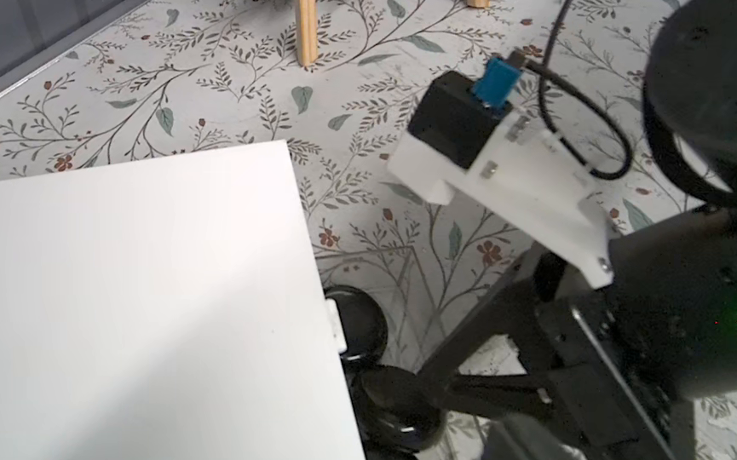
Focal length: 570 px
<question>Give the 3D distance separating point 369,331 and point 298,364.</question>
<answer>0.149m.</answer>
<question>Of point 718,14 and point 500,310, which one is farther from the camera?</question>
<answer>Point 500,310.</answer>
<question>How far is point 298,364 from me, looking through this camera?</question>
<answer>0.213m.</answer>
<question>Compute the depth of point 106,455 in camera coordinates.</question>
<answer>0.185m.</answer>
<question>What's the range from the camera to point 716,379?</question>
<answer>0.240m.</answer>
